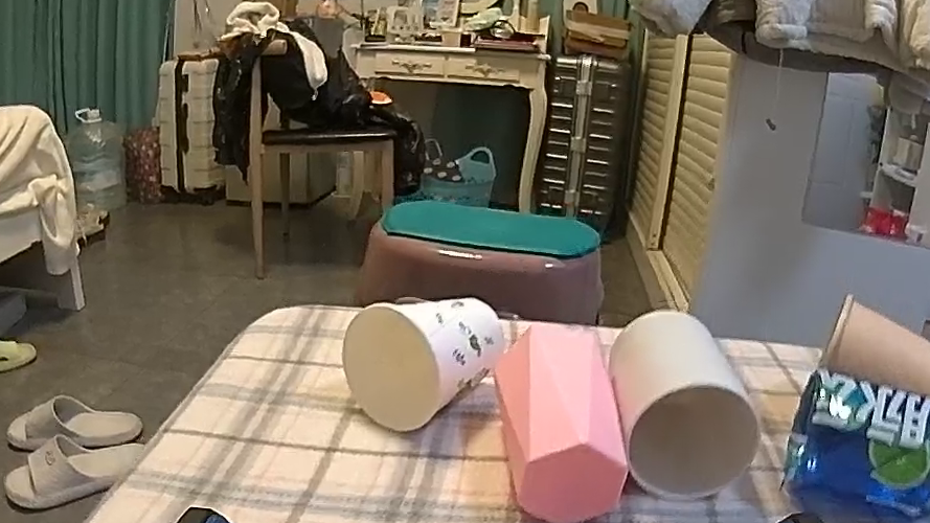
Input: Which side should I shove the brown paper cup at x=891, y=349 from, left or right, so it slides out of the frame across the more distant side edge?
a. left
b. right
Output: b
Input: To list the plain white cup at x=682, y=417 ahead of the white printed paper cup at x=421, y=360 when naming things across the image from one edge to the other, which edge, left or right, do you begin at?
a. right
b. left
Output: a
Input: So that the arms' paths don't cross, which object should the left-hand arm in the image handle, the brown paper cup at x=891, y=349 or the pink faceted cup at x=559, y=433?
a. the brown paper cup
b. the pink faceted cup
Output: b
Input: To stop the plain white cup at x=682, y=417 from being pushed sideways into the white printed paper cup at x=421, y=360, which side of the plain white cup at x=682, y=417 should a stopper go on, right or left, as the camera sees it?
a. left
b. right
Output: a
